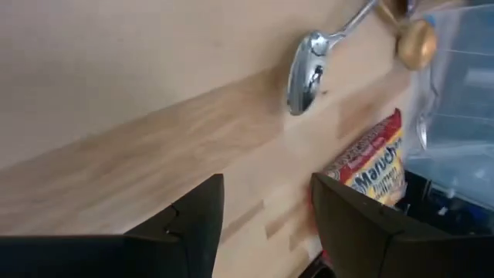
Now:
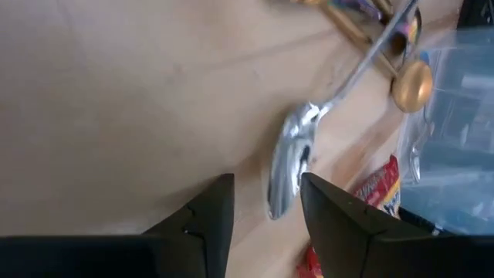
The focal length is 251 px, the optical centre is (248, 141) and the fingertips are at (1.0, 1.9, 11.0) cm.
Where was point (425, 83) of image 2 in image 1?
[429, 43]
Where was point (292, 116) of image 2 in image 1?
[308, 36]
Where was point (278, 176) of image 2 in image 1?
[296, 81]
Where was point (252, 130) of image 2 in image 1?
[271, 47]
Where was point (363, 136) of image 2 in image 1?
[369, 86]
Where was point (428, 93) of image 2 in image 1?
[432, 53]
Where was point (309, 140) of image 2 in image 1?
[322, 60]
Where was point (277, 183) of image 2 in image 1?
[295, 87]
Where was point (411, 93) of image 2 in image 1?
[415, 50]
